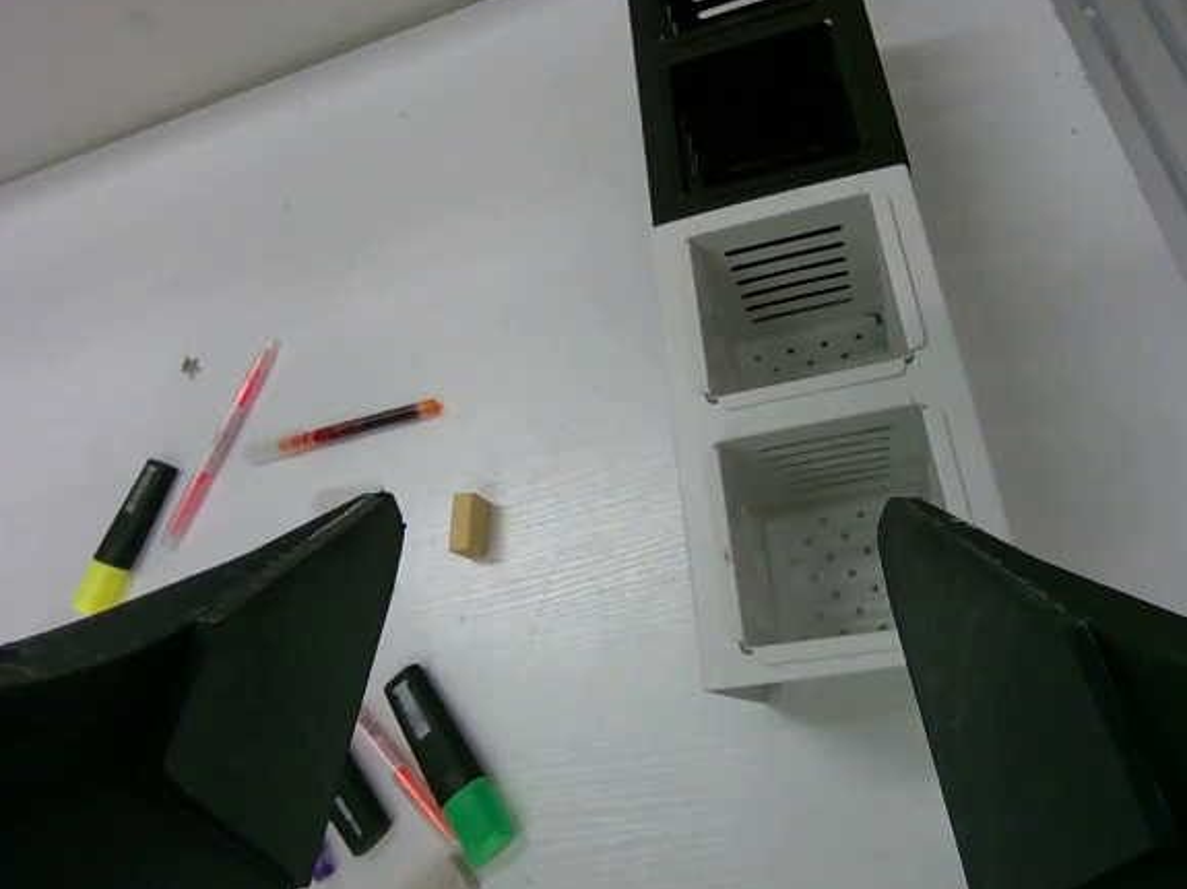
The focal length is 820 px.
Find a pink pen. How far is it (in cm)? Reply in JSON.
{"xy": [221, 442], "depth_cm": 54.7}
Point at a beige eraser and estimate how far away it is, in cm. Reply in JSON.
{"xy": [469, 520], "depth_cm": 44.4}
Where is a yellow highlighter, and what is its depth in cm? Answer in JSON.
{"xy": [131, 531], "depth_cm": 52.8}
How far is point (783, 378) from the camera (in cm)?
41.7
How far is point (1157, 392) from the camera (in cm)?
37.9
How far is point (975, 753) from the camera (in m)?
0.106
